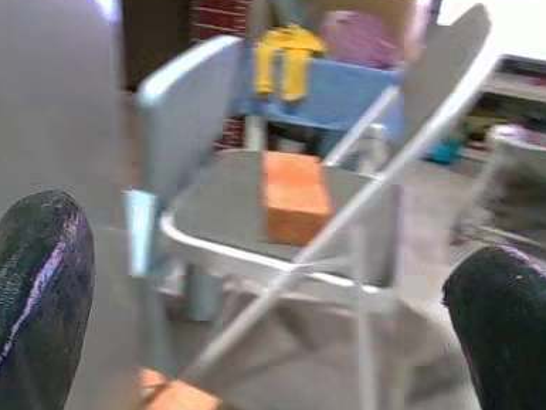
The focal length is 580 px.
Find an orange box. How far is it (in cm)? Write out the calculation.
Pixel: (297, 196)
Edges: (264, 198), (329, 198)
Apparent size = 329 - 264 = 65 px
Physical size ≈ 10.0 cm
Depth = focal length * physical size / apparent size = 580 * 10.0 / 65 = 89.2 cm
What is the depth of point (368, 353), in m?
0.83
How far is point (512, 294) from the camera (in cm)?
8.4
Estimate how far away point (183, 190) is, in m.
0.95
